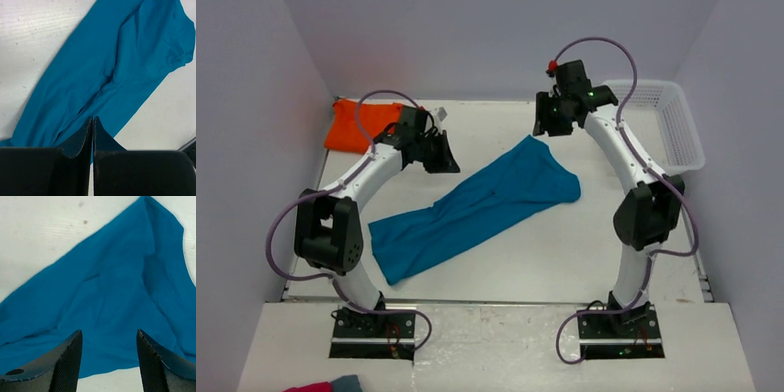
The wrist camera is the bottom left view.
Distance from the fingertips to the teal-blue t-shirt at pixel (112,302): 18.1 centimeters.
